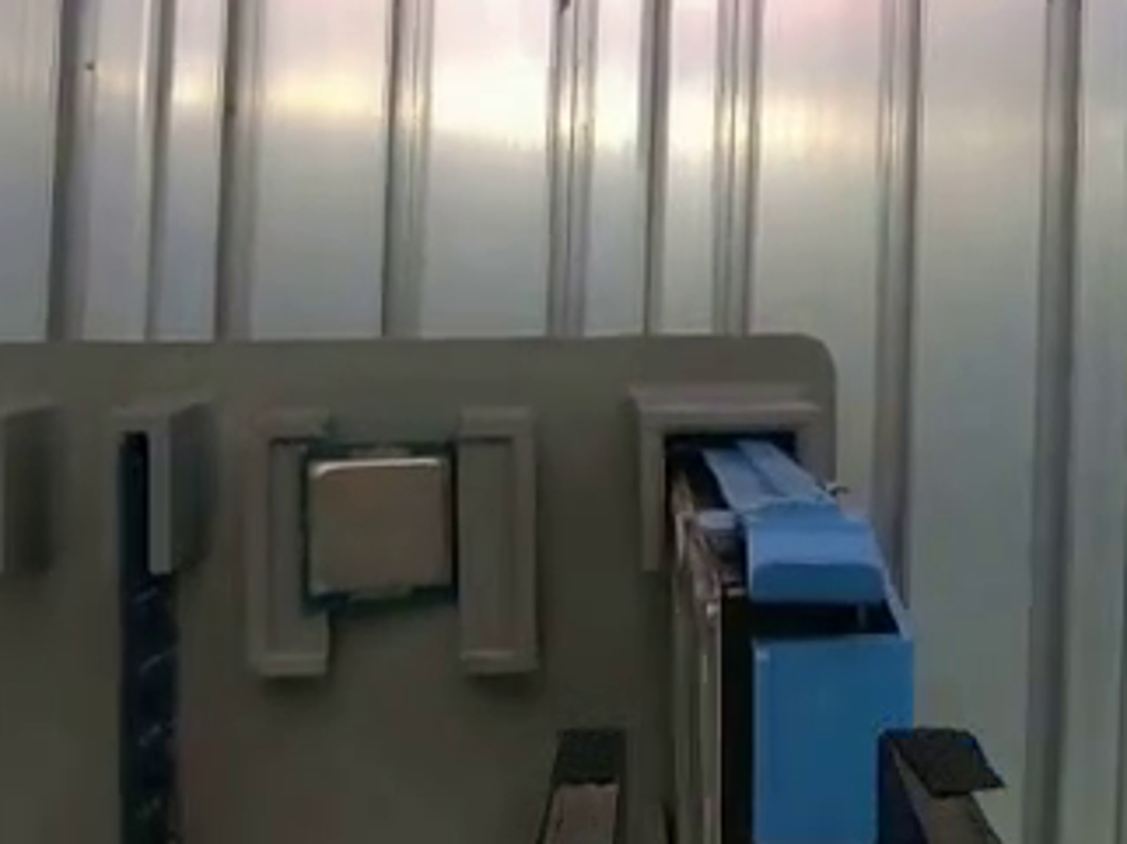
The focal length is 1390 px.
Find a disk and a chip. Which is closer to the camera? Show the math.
Disk: pixel (789, 635), depth ≈ 17.6 cm
Chip: pixel (369, 523), depth ≈ 31.4 cm
Comparison: 17.6 < 31.4
Answer: disk
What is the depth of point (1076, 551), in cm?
33.8
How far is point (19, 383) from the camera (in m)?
0.321
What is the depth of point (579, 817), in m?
0.133
